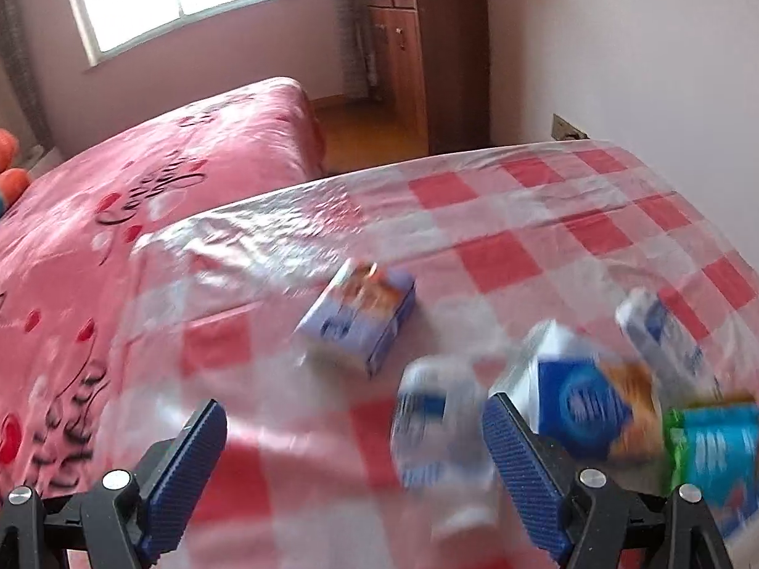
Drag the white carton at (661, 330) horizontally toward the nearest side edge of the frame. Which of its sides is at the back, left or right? left
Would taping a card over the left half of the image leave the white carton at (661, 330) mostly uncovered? yes
